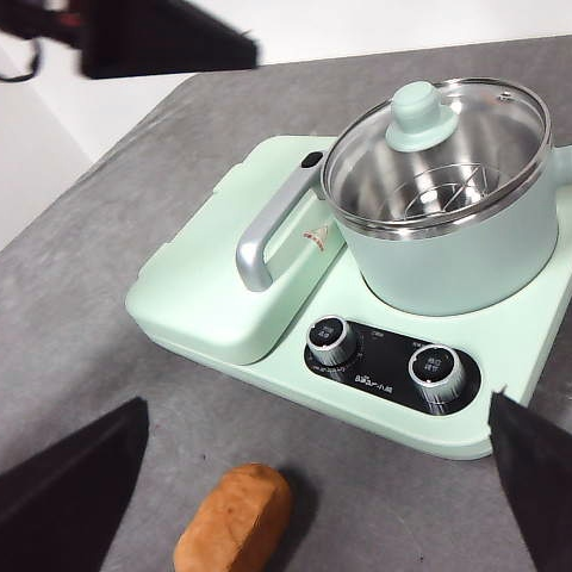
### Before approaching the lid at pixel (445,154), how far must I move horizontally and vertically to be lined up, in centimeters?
8.2 cm to the right, 2.5 cm up

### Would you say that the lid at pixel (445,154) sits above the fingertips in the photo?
Yes

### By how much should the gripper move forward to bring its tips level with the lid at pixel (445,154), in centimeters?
25.1 cm

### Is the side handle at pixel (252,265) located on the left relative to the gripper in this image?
Yes

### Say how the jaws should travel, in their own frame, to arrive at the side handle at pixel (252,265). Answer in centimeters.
5.1 cm to the left, 6.4 cm down, 28.7 cm forward

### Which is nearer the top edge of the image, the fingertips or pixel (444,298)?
Pixel (444,298)

